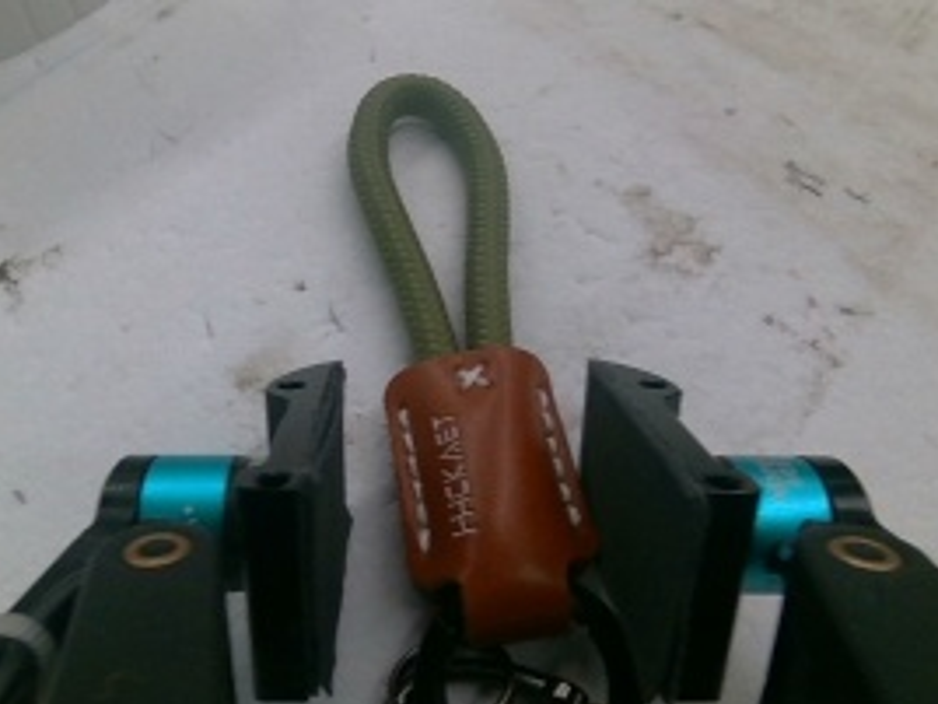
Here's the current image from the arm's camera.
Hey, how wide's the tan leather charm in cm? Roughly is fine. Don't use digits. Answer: two centimetres
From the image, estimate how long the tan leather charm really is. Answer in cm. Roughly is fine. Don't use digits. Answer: four centimetres
